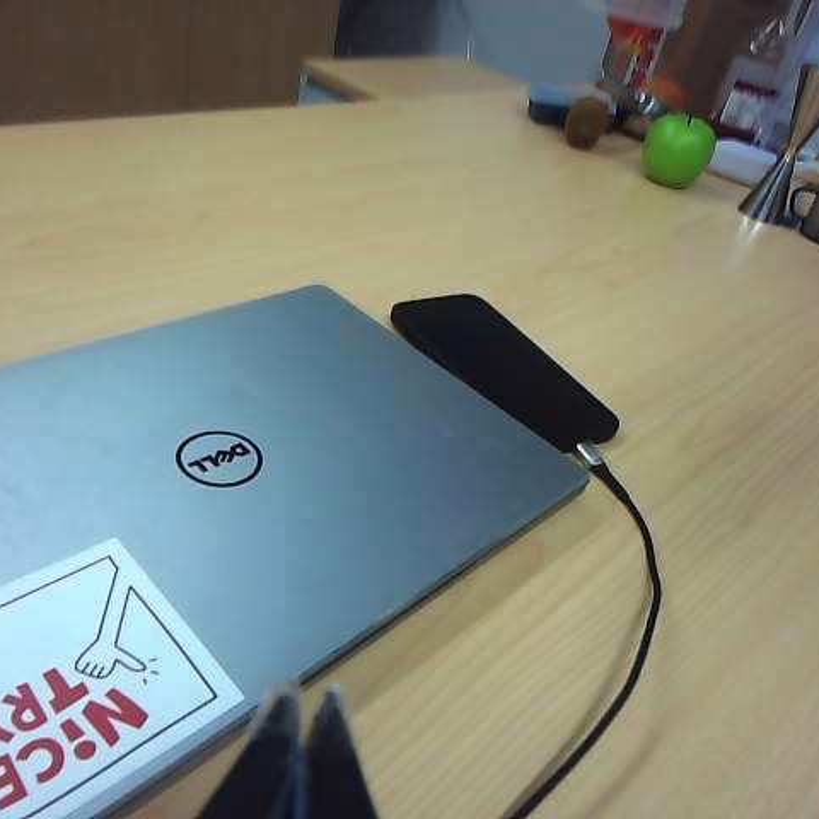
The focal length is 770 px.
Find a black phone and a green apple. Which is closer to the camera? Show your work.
Black phone: pixel (459, 331), depth ≈ 52.9 cm
Green apple: pixel (679, 144), depth ≈ 89.0 cm
Compare the depths: 52.9 < 89.0
Answer: black phone
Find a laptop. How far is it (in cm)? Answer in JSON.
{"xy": [91, 541], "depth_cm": 31.3}
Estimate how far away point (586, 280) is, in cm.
66.6
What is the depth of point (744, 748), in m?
0.32
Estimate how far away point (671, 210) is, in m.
0.86
